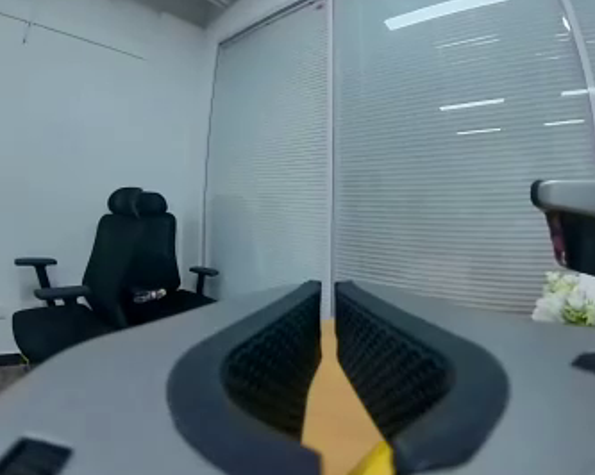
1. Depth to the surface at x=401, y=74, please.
Roughly 958 millimeters
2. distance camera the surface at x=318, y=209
Roughly 1326 millimeters
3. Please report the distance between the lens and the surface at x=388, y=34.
Roughly 949 millimeters
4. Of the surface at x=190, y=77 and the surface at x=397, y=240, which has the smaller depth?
The surface at x=397, y=240
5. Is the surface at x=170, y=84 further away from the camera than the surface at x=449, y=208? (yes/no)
Yes
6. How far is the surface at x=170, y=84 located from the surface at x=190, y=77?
Roughly 200 millimeters
